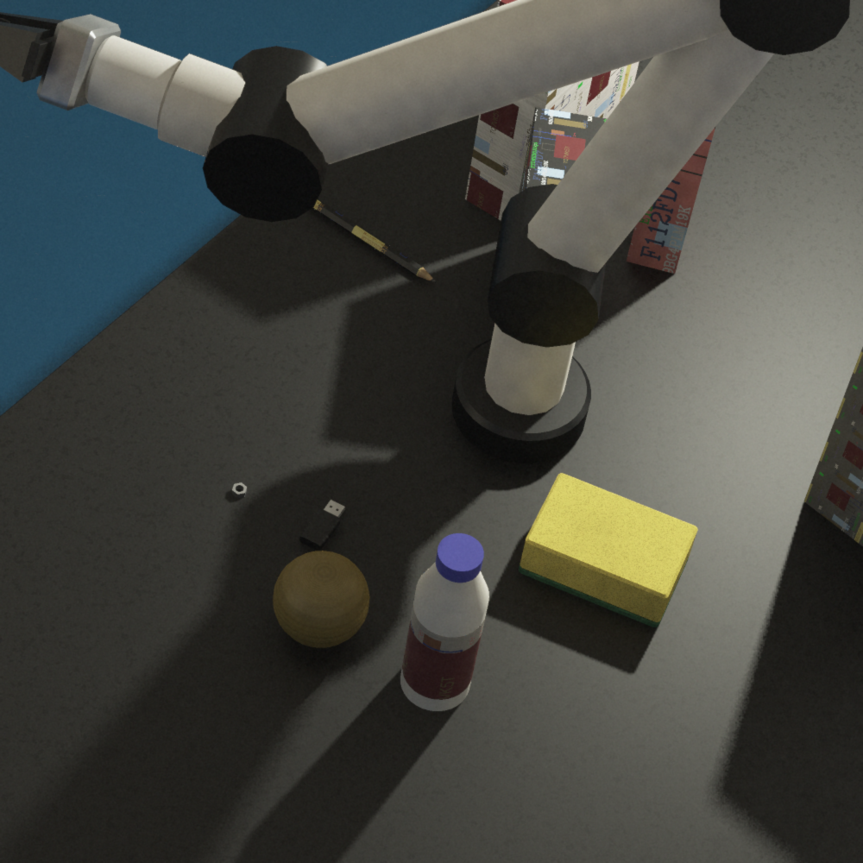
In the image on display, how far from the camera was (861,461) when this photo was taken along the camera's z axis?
5.597 ft

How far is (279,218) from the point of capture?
1.560 metres

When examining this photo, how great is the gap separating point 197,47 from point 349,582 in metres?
1.521

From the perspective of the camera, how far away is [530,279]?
1626mm

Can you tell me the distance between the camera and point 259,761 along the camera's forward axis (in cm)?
159.1

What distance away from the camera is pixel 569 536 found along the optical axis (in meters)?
1.686

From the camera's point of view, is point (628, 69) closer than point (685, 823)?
No

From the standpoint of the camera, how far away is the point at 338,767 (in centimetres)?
159.4

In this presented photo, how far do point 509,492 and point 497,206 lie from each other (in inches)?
11.01

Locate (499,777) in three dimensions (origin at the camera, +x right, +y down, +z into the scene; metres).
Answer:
(0.046, 0.234, 1.602)

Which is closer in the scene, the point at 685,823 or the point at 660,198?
the point at 685,823

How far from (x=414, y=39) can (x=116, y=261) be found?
1.299 meters

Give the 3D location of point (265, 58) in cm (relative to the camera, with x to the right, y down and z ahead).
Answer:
(-10.9, -24.4, 155.2)

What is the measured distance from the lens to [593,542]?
168.4 cm

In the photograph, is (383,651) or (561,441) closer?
(383,651)

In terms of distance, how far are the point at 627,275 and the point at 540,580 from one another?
1.037 feet

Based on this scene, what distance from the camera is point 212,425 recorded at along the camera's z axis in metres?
1.765
